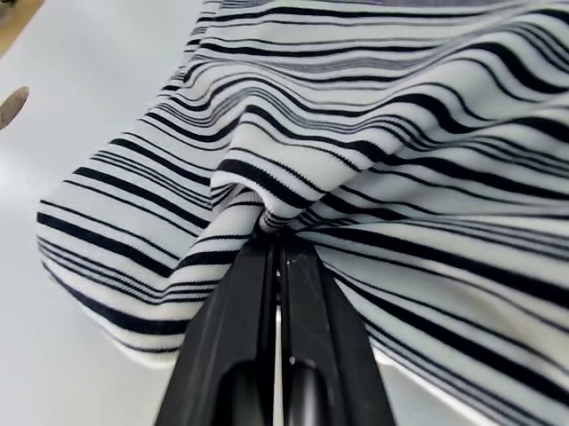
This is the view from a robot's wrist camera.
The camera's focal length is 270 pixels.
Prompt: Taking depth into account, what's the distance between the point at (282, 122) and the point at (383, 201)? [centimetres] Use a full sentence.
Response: distance from the point at (282, 122) to the point at (383, 201) is roughly 4.6 cm

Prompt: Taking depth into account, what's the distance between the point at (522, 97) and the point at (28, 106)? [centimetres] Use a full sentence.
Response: distance from the point at (522, 97) to the point at (28, 106) is roughly 33.8 cm

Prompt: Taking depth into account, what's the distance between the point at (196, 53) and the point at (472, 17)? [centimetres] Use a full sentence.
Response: distance from the point at (196, 53) to the point at (472, 17) is roughly 13.1 cm

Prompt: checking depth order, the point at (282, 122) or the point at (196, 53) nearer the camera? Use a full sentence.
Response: Between the point at (282, 122) and the point at (196, 53), the one that comes first in depth is the point at (282, 122).

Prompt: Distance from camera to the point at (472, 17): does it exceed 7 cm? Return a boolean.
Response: True

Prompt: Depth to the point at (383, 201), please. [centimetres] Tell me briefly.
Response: The depth at the point at (383, 201) is 8.6 cm.

